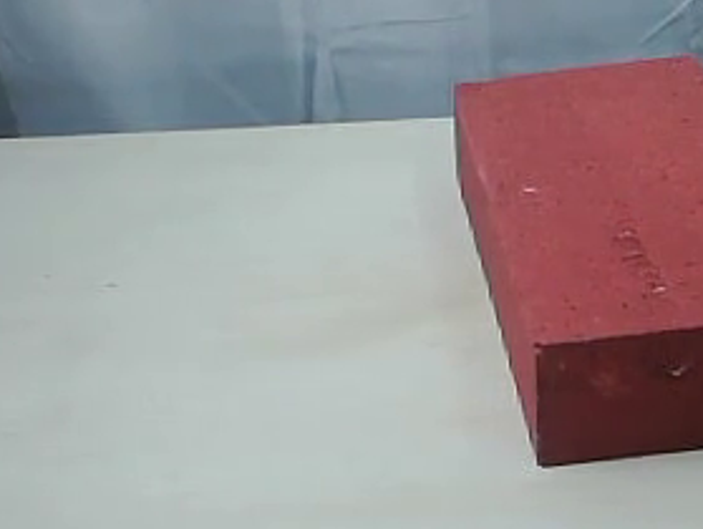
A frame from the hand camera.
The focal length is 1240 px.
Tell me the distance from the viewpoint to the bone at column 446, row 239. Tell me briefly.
I can't tell, because I don't see any bone.
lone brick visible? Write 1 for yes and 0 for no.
1
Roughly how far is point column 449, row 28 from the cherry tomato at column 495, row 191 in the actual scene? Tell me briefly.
There isn't a cherry tomato in this view.
